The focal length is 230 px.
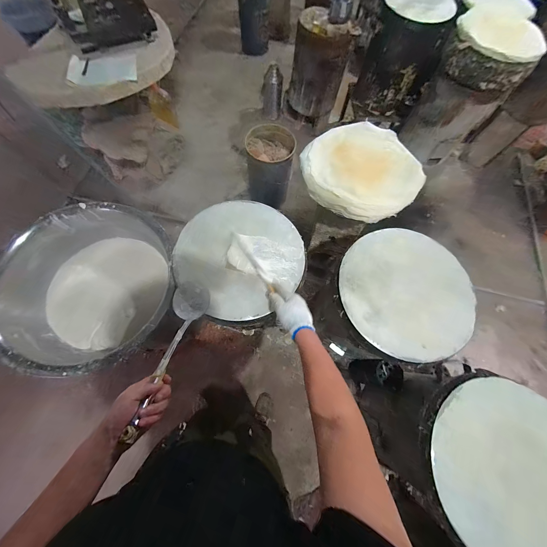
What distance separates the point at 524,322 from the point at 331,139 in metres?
1.719

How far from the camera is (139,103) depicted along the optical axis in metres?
1.470

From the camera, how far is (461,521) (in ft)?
1.665

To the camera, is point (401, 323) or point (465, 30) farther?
point (465, 30)

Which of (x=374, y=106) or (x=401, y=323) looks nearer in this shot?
(x=401, y=323)

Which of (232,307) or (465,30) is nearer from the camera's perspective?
(232,307)

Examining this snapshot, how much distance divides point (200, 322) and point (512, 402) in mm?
1319

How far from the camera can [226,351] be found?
4.545 ft

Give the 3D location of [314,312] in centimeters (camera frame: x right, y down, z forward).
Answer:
(20.3, 19.4, 113.4)

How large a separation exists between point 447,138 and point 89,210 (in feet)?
6.498

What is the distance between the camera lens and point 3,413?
1.336 meters

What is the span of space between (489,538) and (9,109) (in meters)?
2.841

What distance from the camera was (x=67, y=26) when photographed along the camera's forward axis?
1.233 m

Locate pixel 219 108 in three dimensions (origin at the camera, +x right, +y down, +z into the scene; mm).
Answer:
(-486, -1478, 2070)

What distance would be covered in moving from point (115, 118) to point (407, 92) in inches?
76.83

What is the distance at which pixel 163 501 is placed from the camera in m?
0.427

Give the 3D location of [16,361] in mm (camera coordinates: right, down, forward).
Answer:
(-728, 249, 655)

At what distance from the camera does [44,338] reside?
0.758m

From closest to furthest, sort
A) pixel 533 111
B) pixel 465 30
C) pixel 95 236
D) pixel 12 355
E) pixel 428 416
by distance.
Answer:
pixel 428 416 < pixel 12 355 < pixel 95 236 < pixel 465 30 < pixel 533 111

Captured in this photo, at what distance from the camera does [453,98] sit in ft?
4.240

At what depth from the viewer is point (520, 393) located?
581 millimetres

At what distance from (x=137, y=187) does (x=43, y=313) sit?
1200 millimetres

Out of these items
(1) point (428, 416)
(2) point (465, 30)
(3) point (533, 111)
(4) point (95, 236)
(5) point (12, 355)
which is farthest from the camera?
(3) point (533, 111)
